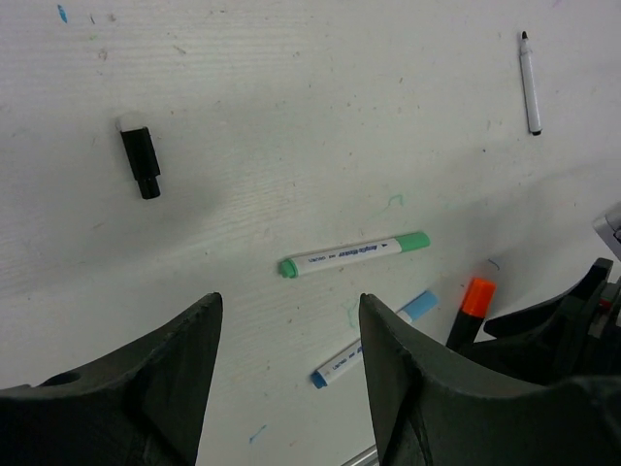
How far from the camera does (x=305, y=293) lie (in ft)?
0.852

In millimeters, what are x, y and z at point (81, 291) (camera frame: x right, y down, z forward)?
(-118, 28, 189)

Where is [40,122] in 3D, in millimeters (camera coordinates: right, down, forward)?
(-120, -49, 162)

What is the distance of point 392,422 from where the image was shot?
0.095 metres

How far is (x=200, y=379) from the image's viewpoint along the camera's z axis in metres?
0.117

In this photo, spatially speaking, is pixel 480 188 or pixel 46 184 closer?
pixel 46 184

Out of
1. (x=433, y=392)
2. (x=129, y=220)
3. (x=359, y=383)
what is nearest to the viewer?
(x=433, y=392)

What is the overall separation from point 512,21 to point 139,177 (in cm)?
29.4

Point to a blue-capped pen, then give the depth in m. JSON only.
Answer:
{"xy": [342, 362], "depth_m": 0.288}

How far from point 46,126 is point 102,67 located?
0.118 feet

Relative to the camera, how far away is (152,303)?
0.208m

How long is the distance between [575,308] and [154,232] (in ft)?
0.903

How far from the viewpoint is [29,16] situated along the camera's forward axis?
0.498 ft

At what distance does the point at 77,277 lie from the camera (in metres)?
0.186

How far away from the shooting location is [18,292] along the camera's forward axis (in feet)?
0.575

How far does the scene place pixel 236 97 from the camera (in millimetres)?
201

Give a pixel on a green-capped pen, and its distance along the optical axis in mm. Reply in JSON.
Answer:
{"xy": [354, 254], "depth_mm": 260}

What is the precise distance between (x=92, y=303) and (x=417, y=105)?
0.235 meters

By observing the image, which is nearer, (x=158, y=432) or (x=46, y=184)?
(x=158, y=432)
